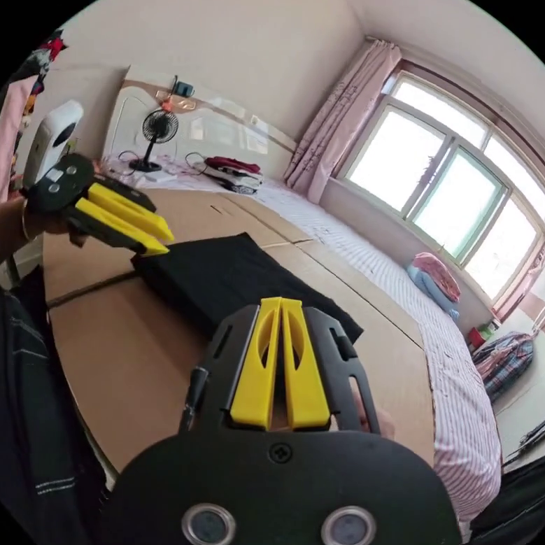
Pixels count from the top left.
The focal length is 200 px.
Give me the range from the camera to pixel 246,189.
1.22m.
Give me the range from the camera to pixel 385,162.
2.01m.
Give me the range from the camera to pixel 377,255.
1.64m.
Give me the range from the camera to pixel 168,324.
0.26m.
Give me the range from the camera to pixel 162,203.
0.57m.
